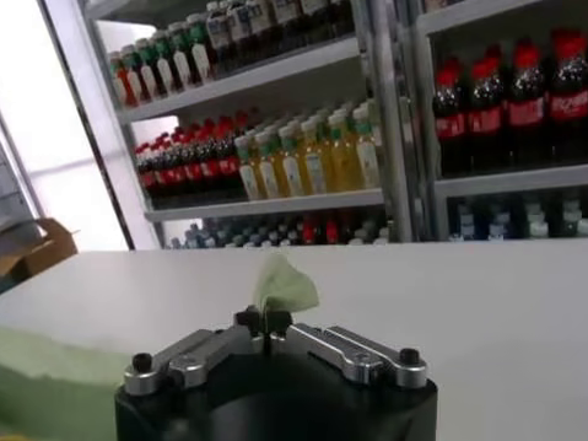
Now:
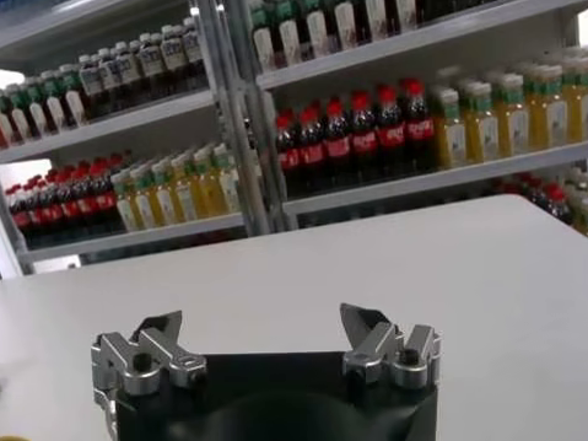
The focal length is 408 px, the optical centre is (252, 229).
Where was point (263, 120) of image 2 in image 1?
[417, 75]
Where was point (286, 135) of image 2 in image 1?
[450, 95]
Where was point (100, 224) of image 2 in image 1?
[222, 189]
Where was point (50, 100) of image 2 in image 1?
[177, 54]
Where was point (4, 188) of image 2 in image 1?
[137, 146]
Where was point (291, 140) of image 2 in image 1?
[456, 101]
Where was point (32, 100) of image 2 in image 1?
[160, 55]
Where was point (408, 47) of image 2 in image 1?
out of view
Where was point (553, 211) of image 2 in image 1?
out of view
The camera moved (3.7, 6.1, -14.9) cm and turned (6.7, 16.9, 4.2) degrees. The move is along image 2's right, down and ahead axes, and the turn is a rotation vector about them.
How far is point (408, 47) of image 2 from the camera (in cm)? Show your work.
Match in image 1: out of view, so can't triangulate
Estimated depth ≈ 101.9 cm
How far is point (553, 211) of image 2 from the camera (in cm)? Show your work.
Match in image 1: out of view, so can't triangulate
Estimated depth ≈ 103.2 cm
